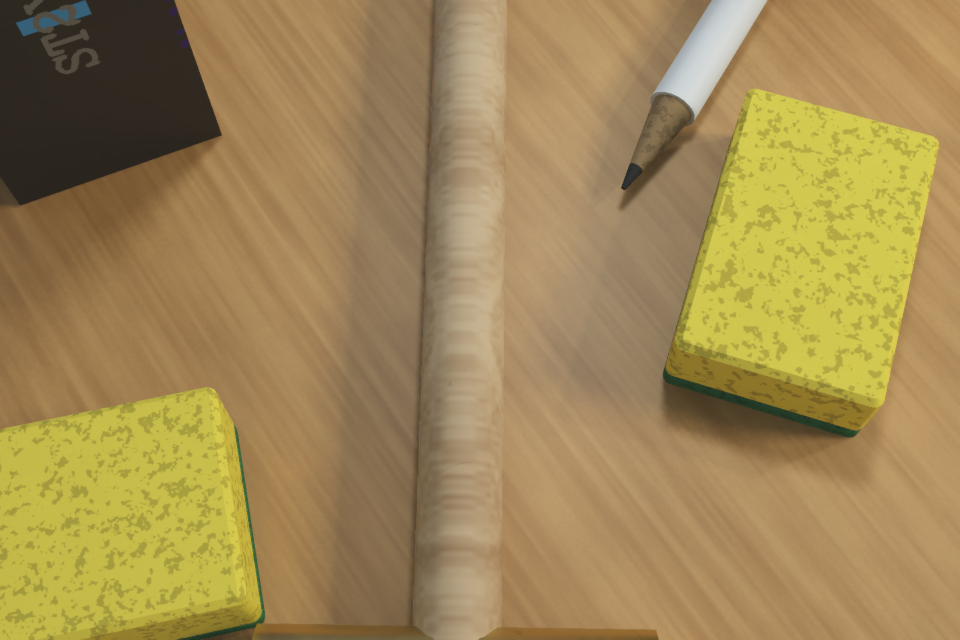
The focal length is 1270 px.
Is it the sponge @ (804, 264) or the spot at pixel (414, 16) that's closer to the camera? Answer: the sponge @ (804, 264)
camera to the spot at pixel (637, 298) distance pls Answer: approximately 41.0 centimeters
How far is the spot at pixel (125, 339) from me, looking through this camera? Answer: approximately 40.4 centimeters
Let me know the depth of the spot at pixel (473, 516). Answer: approximately 35.6 centimeters
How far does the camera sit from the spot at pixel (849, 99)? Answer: approximately 44.0 centimeters
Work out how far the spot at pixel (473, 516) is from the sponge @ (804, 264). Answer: approximately 12.5 centimeters
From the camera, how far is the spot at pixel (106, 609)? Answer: approximately 33.5 centimeters
